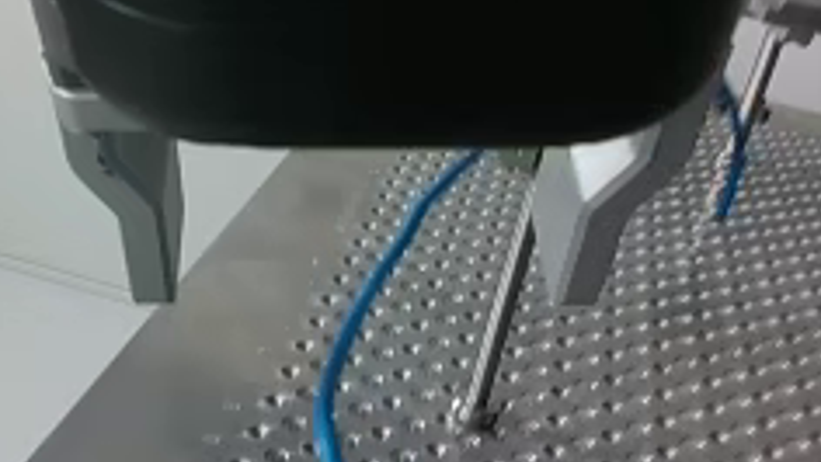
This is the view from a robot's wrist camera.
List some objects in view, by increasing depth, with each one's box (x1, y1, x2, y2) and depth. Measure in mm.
- thin metal rod: [456, 195, 536, 431]; 391 mm
- thin metal rod: [738, 28, 790, 142]; 671 mm

